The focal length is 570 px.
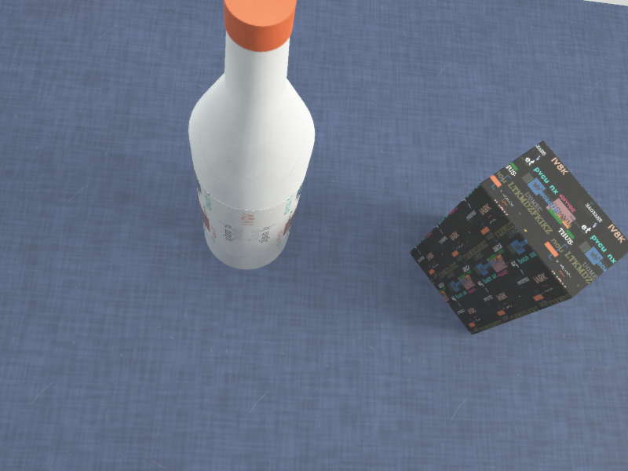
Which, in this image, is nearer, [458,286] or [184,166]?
[458,286]

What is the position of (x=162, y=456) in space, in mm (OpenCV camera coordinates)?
(-121, 176, 450)

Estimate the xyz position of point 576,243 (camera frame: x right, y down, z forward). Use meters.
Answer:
(0.173, 0.005, 0.373)

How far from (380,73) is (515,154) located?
0.16m

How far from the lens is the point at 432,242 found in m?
0.48

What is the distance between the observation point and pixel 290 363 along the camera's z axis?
485 millimetres

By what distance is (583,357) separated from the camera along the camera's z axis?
0.52 m

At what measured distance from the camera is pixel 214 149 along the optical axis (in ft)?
1.04

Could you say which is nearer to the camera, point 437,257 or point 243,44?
point 243,44

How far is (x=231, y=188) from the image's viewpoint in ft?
1.10

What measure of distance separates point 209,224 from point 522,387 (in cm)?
31.1

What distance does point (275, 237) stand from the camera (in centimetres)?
43.9

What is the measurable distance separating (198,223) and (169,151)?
0.08 m

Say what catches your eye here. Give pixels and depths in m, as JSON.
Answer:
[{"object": "bottle", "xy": [251, 138], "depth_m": 0.303}, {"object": "box", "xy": [519, 243], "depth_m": 0.376}]

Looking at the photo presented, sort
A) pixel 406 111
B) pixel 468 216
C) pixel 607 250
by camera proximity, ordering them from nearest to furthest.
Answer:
pixel 607 250, pixel 468 216, pixel 406 111

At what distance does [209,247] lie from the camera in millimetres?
502

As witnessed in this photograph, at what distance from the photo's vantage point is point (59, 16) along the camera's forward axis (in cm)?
56.1

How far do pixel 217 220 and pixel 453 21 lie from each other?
38.6 centimetres
